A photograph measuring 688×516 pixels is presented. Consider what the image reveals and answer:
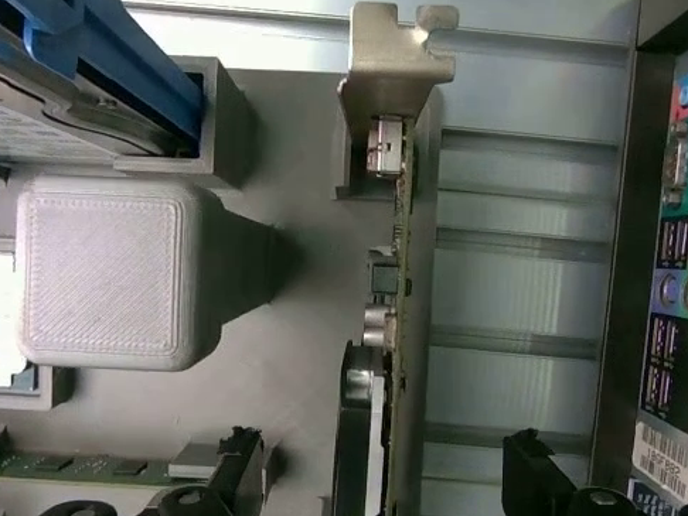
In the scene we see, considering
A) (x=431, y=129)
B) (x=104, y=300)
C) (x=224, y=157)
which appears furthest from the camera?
(x=431, y=129)

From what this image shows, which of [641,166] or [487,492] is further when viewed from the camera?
[487,492]

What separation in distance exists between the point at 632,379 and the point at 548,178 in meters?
0.085

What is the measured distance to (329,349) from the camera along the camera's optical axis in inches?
8.87

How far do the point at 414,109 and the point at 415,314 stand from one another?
11.1 centimetres

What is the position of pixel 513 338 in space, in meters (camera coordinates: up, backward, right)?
(-0.033, -0.228, 0.070)

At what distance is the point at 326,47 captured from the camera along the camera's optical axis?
0.229m

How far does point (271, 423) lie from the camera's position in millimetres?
226

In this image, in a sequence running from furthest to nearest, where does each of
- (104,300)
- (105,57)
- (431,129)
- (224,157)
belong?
(431,129) → (224,157) → (105,57) → (104,300)

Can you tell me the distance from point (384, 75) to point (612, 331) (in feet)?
0.506

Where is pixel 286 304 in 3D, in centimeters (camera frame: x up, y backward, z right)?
(-1.9, -22.5, -2.3)

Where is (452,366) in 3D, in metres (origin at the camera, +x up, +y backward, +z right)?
(-0.045, -0.229, 0.045)

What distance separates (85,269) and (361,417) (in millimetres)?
87

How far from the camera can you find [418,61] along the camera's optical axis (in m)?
0.100

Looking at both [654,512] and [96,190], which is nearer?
[96,190]

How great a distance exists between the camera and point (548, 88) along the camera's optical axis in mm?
226

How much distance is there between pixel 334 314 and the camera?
0.225 metres

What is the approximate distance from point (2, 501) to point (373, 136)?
8.51 inches

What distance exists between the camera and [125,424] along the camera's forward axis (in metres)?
0.227

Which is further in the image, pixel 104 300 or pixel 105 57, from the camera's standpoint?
pixel 105 57

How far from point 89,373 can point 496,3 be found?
0.224 m

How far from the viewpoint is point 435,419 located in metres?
0.230

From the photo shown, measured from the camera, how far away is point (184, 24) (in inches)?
9.09
